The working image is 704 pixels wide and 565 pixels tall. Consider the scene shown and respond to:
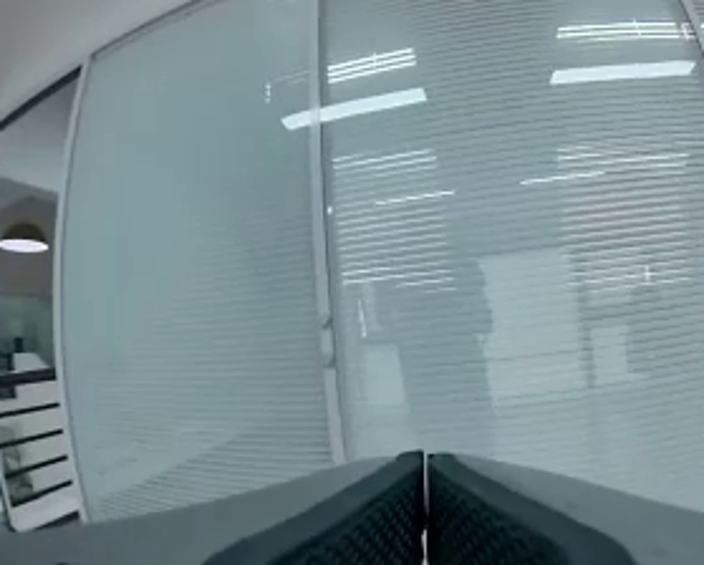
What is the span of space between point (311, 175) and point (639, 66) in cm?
88.2

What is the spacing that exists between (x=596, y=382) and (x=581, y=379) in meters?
0.035

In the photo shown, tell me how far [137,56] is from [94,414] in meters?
1.272

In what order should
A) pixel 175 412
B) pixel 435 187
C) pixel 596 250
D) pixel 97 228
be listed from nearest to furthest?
1. pixel 596 250
2. pixel 435 187
3. pixel 175 412
4. pixel 97 228

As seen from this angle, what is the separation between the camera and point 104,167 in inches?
48.63

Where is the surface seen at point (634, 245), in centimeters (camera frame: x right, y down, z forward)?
(61.1, -7.5, 68.6)

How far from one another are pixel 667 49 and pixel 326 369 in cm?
118.6

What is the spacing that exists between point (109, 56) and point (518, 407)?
1.880m

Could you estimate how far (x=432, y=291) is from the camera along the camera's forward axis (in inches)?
33.11

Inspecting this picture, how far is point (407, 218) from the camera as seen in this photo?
0.871m

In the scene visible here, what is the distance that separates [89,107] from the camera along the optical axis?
4.314 ft

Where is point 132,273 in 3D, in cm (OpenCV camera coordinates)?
(-68.3, -2.1, 113.9)

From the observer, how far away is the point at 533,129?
2.548 feet

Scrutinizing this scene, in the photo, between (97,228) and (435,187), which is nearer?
(435,187)

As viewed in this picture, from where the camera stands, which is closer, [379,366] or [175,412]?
[379,366]

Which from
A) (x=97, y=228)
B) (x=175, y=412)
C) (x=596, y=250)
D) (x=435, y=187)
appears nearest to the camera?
(x=596, y=250)

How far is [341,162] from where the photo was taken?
0.937 m

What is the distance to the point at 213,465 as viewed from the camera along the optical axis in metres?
0.997

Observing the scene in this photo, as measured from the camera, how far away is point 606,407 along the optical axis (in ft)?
2.273

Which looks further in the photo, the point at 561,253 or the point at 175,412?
the point at 175,412

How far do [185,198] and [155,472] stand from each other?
817mm

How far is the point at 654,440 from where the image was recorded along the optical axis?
64.8cm

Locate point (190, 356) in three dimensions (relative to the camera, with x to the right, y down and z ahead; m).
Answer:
(-0.451, 0.207, 1.045)
